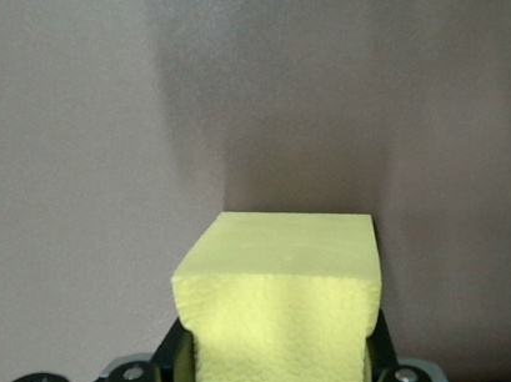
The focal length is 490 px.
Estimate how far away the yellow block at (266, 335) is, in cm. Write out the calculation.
Physical size ≈ 5.0 cm
Endpoints: (195, 335), (367, 335)
Apparent size = 367 − 195 = 172 px
Depth = focal length × physical size / apparent size = 490 × 5.0 / 172 = 14.2 cm
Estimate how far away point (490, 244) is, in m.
0.202
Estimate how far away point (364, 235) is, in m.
0.171
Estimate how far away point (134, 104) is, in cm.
18.7
